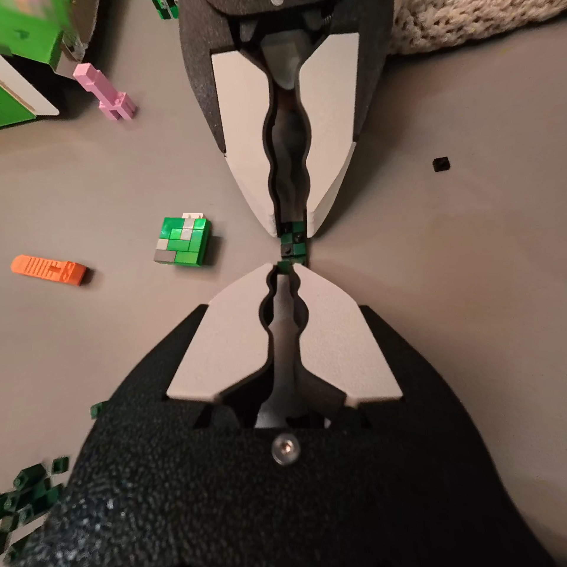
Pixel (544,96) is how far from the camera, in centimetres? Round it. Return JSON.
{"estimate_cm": 16}
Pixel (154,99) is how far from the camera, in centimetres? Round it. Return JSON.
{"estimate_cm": 23}
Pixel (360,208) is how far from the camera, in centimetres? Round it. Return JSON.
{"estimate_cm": 16}
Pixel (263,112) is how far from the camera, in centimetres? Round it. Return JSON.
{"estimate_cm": 12}
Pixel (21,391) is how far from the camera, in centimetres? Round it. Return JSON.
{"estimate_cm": 17}
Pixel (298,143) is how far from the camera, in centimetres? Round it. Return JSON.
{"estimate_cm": 18}
